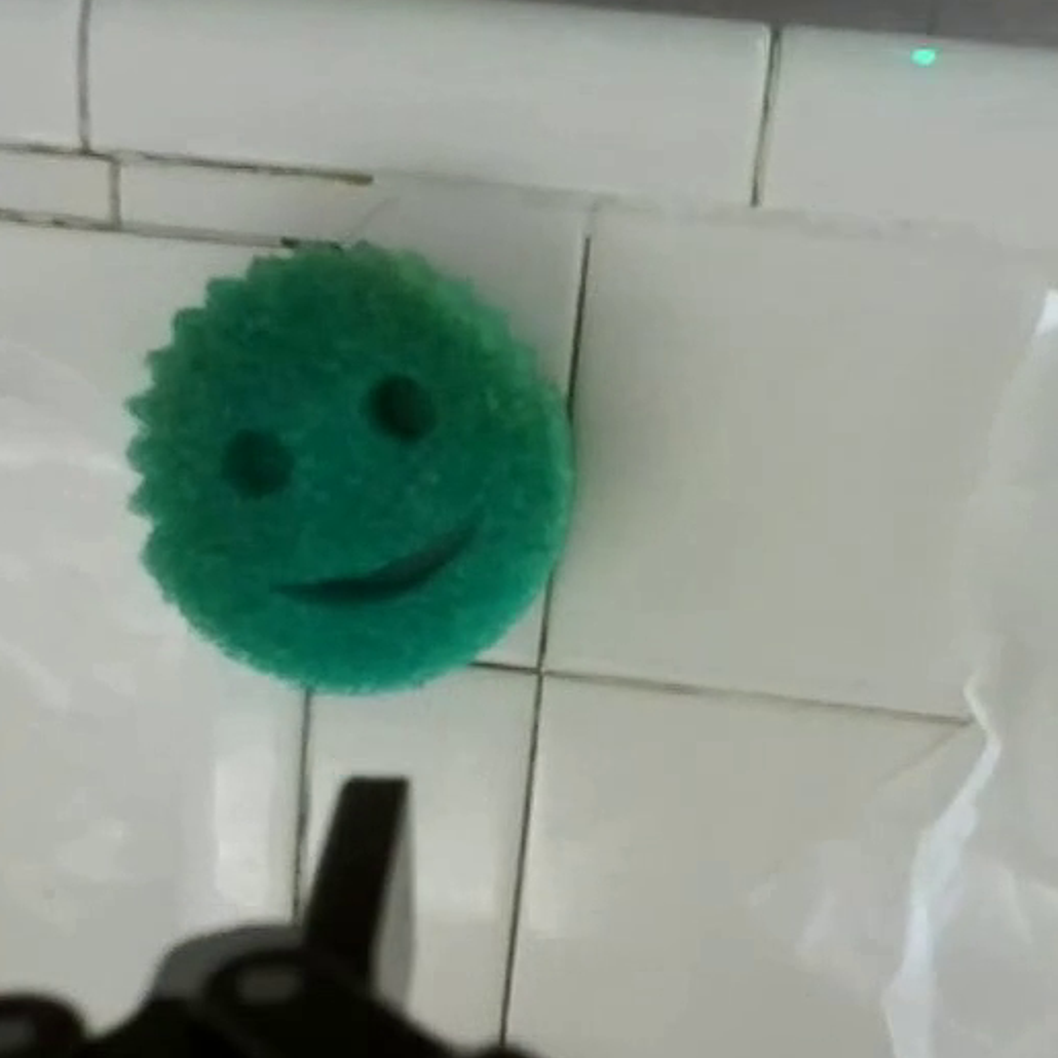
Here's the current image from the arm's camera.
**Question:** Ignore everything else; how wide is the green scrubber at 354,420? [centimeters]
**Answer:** roughly 9.4 cm

